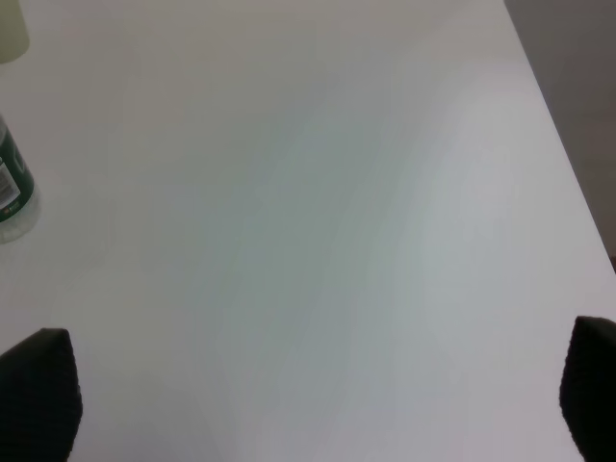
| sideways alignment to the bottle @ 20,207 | 7.8 in to the left |
